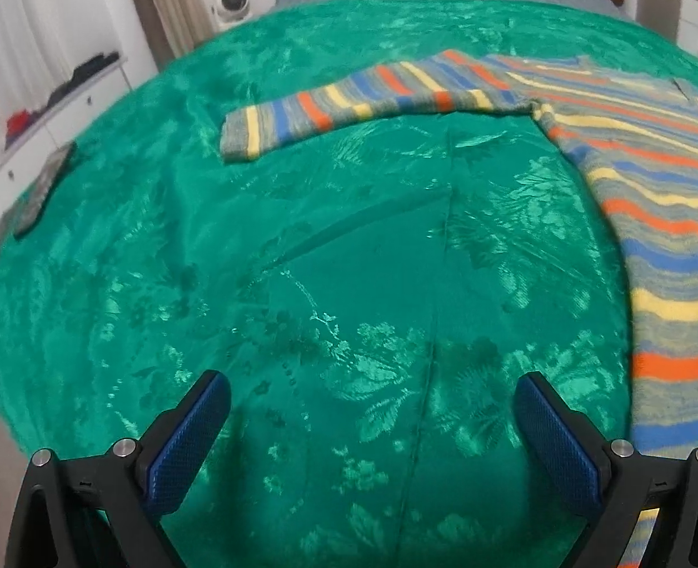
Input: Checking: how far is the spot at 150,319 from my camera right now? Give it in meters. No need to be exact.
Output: Somewhere near 0.15 meters.
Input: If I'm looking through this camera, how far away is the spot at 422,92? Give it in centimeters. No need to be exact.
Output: The camera is 24 centimeters from the spot at 422,92.
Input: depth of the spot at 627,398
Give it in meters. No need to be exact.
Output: The camera is 0.09 meters from the spot at 627,398.
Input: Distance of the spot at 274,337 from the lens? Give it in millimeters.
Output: 138 millimeters, roughly.
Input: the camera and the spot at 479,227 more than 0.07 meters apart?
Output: Yep.
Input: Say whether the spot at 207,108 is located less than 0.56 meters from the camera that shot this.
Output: Yep.
